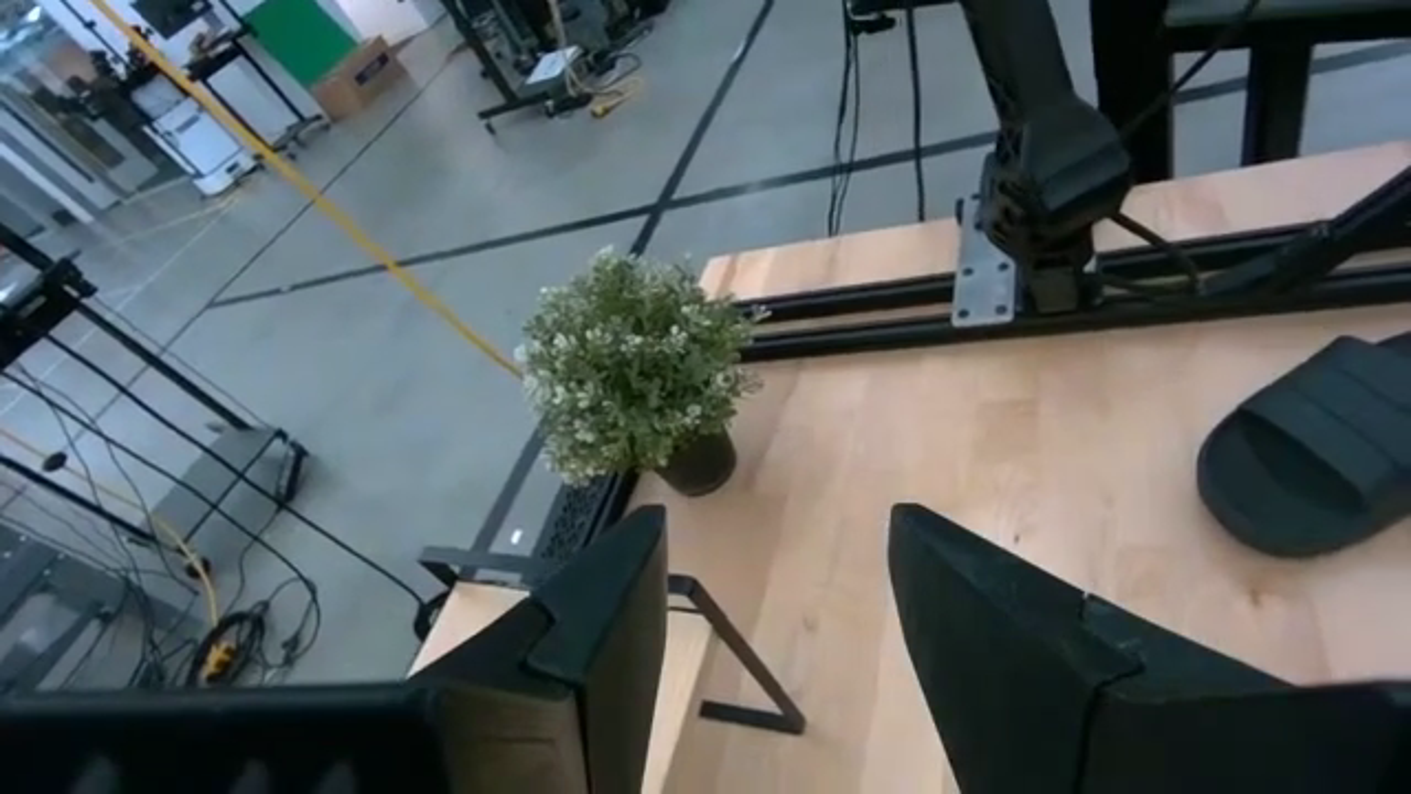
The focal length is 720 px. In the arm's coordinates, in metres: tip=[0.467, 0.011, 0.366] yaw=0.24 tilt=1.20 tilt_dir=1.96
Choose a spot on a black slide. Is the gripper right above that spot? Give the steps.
Black slide: pixel (1306, 455)
Going straight down, the gripper lands: below the picture
Error right in the picture ≈ 0.228 m
Error up in the picture ≈ 0.207 m
Picture right, in the arm's axes = (cos(yaw), sin(yaw)) = (cos(0.24), sin(0.24)) = (0.971, 0.238)
Picture up, in the arm's axes = (-sin(yaw), cos(yaw)) = (-0.238, 0.971)
Move = error right × picture right + error up × picture up = 0.228 × (0.971, 0.238) + 0.207 × (-0.238, 0.971) = (0.172, 0.255) m
Goal = tip + move = (0.467, 0.011) + (0.172, 0.255) = (0.639, 0.266) m
Length of the move = √(0.172² + 0.255²) = 0.308 m
Lined up (within 0.02 m)? 0.308 ≥ 0.02, so no
